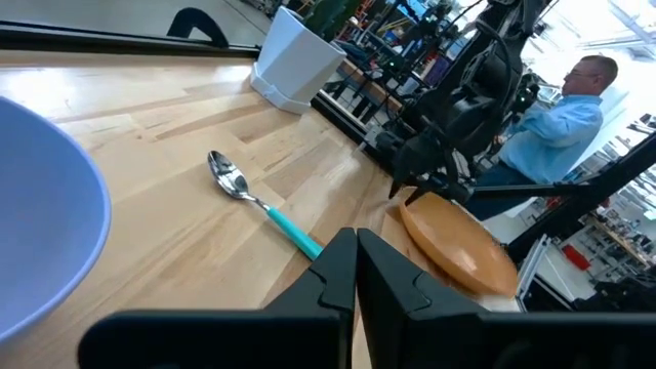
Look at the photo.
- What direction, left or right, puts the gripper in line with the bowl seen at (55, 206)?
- left
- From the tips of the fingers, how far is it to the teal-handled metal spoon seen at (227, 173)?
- 27.0 centimeters
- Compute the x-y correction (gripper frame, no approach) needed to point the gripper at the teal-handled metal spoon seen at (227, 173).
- left by 12.0 centimeters and down by 5.0 centimeters
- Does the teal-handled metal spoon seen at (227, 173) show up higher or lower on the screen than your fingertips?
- higher
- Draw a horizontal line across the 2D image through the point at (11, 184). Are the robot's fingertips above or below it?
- below
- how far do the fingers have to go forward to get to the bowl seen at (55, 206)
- 5.8 centimeters
